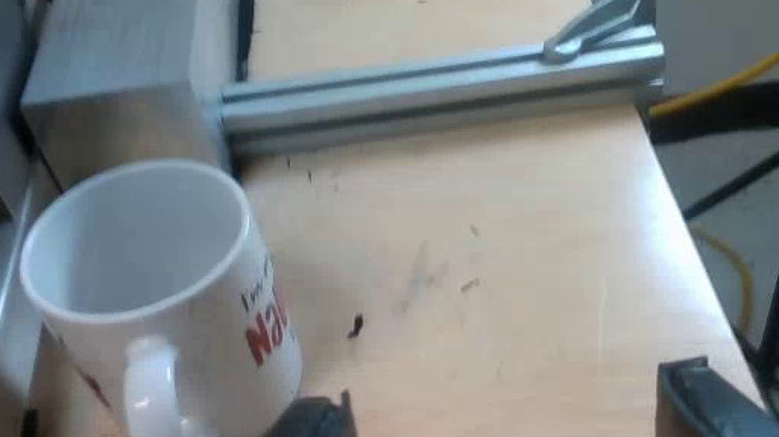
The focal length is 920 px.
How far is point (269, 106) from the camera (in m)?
0.49
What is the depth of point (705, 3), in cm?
152.5
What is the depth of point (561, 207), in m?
0.47
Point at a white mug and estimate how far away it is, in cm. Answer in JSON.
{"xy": [148, 272], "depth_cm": 39.2}
